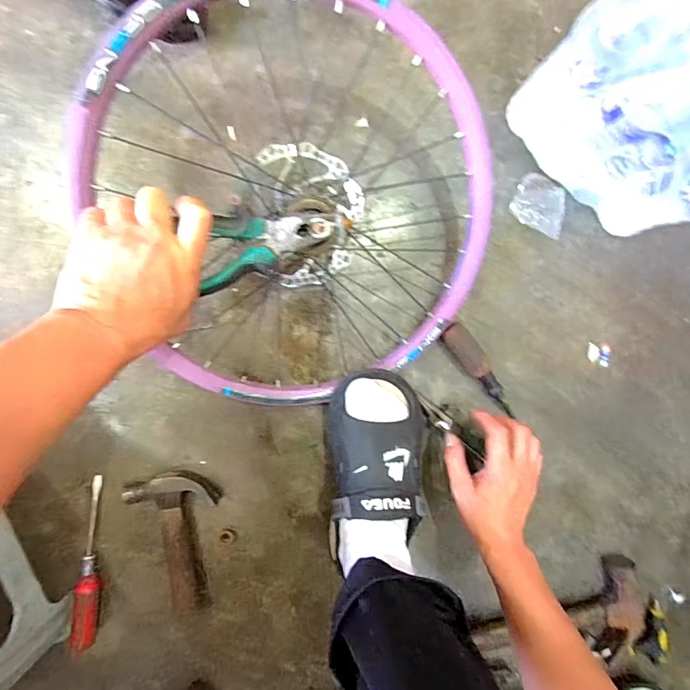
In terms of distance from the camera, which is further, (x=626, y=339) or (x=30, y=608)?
(x=626, y=339)

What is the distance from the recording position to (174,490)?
0.47 metres

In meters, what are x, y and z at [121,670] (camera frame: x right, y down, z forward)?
(-0.279, 0.407, 0.502)

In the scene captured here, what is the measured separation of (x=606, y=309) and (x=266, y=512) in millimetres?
531

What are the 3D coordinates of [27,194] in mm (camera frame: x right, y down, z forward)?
(-361, -171, 456)

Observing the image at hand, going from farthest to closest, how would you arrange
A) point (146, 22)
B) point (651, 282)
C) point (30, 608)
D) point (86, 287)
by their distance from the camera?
point (651, 282)
point (30, 608)
point (146, 22)
point (86, 287)

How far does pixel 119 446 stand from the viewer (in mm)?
486

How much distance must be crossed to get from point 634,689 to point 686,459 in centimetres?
33.7

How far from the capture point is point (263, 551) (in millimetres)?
515

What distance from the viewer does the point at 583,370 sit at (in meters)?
0.55

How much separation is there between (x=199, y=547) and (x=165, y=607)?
3.58 inches

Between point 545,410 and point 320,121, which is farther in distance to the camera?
point 545,410

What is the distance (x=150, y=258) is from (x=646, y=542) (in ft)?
2.42

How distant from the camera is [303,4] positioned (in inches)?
17.95

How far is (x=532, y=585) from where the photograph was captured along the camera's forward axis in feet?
1.31

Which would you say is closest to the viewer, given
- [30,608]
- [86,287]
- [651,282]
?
[86,287]

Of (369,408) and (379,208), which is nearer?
(369,408)

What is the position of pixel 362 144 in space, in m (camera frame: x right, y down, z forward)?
(0.022, -0.247, 0.495)

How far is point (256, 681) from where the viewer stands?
0.54m

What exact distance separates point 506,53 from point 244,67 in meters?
0.32

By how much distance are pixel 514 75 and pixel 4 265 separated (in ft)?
2.13

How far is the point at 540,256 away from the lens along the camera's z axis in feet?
1.75

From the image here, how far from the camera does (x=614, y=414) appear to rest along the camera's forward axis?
1.860 feet
